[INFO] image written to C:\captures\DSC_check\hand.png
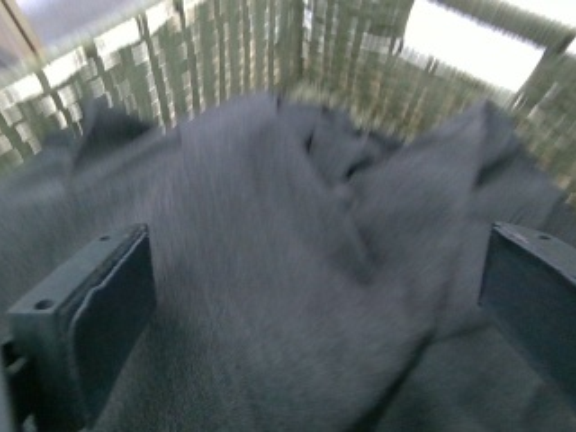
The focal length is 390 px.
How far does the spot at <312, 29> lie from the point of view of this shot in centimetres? 30.3
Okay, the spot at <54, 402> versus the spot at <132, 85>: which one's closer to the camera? spot at <54, 402>
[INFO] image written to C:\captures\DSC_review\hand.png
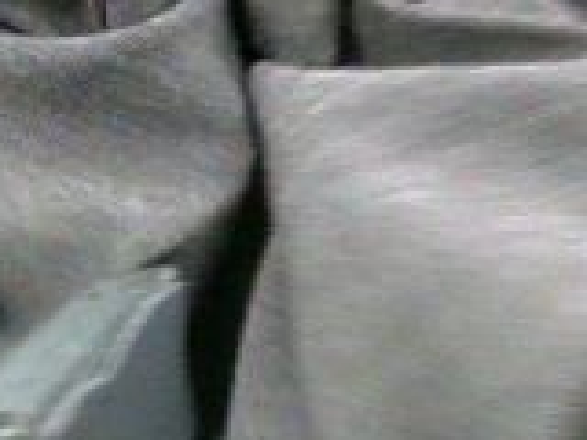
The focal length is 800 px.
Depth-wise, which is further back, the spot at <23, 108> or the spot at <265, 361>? spot at <23, 108>
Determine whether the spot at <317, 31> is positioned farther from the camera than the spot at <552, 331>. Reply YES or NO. YES
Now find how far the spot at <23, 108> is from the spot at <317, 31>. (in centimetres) 5.2
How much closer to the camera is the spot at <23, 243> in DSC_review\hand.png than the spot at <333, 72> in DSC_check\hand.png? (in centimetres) 18.6
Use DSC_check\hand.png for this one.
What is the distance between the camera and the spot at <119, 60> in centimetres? 20.5
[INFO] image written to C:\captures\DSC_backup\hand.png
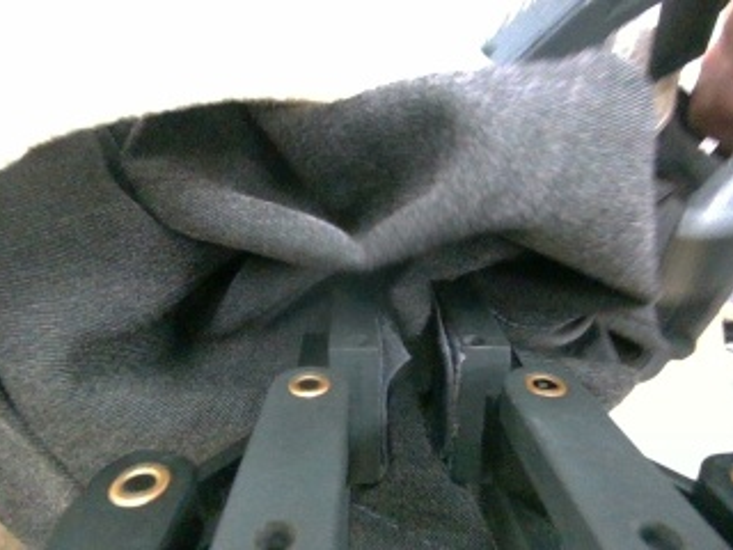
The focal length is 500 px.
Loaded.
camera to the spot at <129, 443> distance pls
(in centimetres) 9.3
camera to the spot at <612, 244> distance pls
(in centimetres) 9.2
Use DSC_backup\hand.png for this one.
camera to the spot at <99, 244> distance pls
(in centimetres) 9.5
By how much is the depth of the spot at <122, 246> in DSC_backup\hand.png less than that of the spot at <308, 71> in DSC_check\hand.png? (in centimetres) 23.5
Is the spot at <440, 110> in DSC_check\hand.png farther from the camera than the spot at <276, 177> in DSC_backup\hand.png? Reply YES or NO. YES
